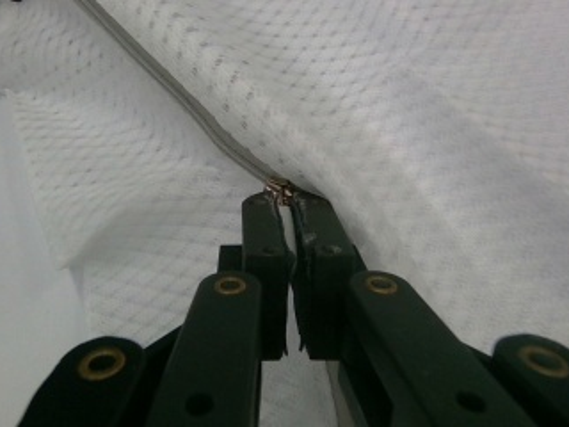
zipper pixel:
(178, 98)
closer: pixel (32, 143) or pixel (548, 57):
pixel (548, 57)
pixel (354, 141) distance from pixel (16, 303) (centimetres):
13.8
